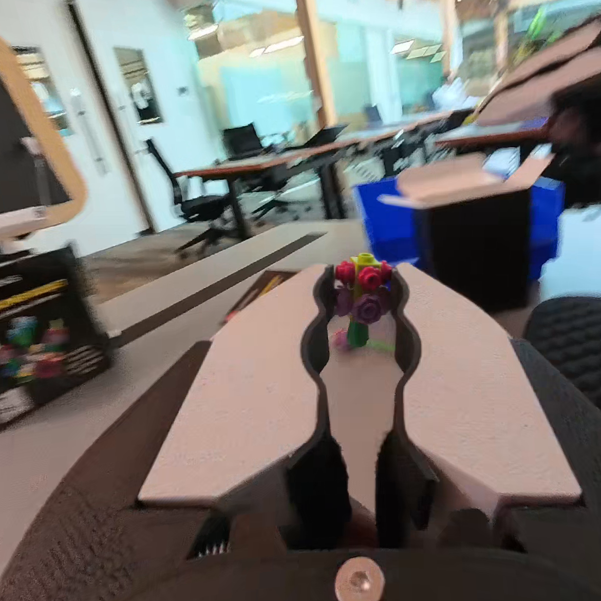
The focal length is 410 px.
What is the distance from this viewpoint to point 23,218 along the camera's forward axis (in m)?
0.50

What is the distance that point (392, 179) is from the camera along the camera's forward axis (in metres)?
0.67

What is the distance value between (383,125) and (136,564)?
16.600ft

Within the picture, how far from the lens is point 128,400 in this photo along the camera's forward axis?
40.7cm

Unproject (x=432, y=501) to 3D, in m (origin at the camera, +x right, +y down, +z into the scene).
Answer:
(0.023, 0.035, 0.068)

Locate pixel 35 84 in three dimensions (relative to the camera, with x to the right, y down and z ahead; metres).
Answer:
(-2.440, -2.069, 4.426)

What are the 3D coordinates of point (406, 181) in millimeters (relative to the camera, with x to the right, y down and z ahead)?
(115, -123, 415)

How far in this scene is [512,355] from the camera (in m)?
0.08

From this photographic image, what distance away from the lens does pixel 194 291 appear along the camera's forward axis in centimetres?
66.9

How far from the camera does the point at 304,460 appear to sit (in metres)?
0.07

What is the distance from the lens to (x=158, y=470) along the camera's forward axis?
0.07 metres

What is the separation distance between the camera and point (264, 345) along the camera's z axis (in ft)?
0.31

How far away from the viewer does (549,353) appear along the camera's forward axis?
0.924 ft
